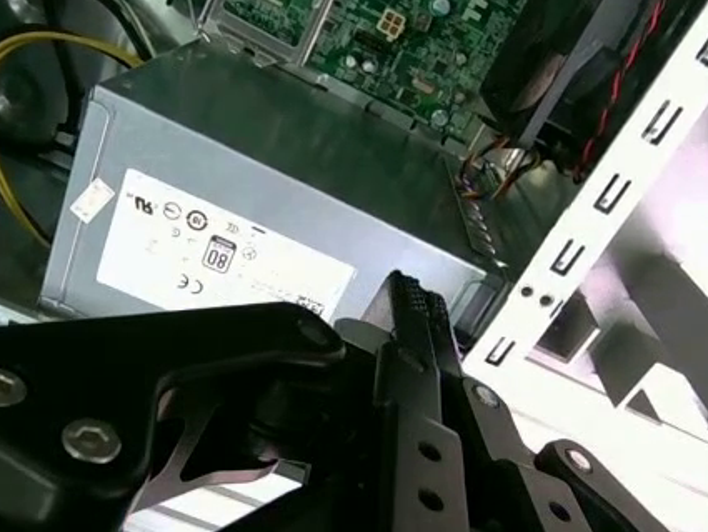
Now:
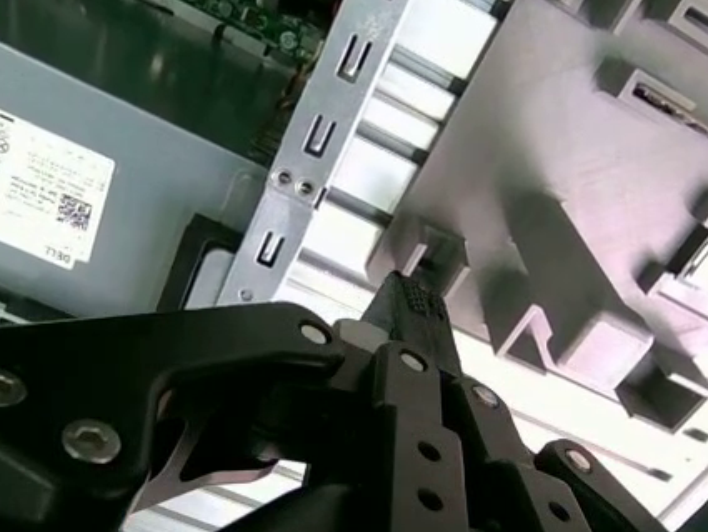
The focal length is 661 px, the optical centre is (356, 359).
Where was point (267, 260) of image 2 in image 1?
[494, 360]
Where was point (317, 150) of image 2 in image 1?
[561, 269]
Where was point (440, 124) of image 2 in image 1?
hidden
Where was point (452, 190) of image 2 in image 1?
hidden
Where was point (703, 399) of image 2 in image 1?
out of view
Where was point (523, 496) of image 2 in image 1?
on the gripper
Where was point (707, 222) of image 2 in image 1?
out of view
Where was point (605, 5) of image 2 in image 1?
out of view
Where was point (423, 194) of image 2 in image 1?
hidden
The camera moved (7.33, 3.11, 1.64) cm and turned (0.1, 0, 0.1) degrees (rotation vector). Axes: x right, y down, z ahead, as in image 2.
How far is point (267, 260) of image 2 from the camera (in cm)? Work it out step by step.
Same point in image 1: (494, 360)
Lens distortion: small
Corrected for the turn = (494, 360) rotated by (-0.1, 0, -0.1) degrees = (494, 361)
Disparity in x = 494 - 267 = 227 px
Pixels from centre = 494 - 356 = 138 px
Depth = (focal length · move right - pixels from centre · move ahead) / disparity = (661 · 7.33 - 138 · 1.64) / 227 = (4845.13 - 226.32) / 227 = 4618.81 / 227 = 20.3 cm
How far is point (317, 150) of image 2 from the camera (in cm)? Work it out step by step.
Same point in image 1: (561, 269)
Lens distortion: small
Corrected for the turn = (561, 269) rotated by (-0.1, 0, -0.1) degrees = (561, 270)
Disparity in x = 561 - 317 = 244 px
Pixels from centre = 561 - 356 = 205 px
Depth = (focal length · move right - pixels from centre · move ahead) / disparity = (661 · 7.33 - 205 · 1.64) / 244 = (4845.13 - 336.2) / 244 = 4508.93 / 244 = 18.5 cm
